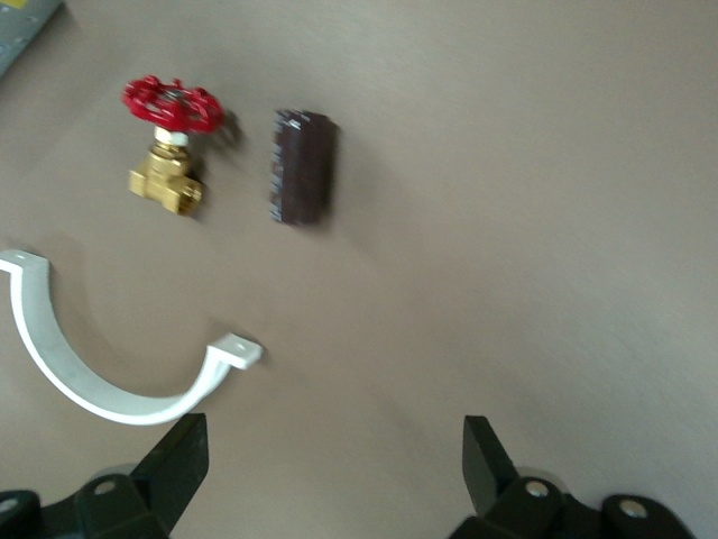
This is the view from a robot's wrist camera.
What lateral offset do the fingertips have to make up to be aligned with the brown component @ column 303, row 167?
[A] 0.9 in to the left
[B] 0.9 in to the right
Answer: [A] 0.9 in to the left
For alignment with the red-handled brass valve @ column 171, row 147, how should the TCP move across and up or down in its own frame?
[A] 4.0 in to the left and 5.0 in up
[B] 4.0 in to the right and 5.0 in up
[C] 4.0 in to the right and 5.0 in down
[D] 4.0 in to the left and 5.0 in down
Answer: [A] 4.0 in to the left and 5.0 in up
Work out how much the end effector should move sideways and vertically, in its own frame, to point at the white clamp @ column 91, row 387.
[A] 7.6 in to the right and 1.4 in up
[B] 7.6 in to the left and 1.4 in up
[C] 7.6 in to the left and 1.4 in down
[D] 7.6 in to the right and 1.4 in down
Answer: [C] 7.6 in to the left and 1.4 in down
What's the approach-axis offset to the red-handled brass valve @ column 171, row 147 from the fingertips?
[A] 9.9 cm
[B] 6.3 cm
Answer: [A] 9.9 cm
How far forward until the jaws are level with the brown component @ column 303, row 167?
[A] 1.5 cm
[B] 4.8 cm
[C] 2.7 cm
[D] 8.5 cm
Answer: [D] 8.5 cm
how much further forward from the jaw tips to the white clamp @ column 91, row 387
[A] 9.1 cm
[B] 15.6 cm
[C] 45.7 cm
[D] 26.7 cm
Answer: [B] 15.6 cm
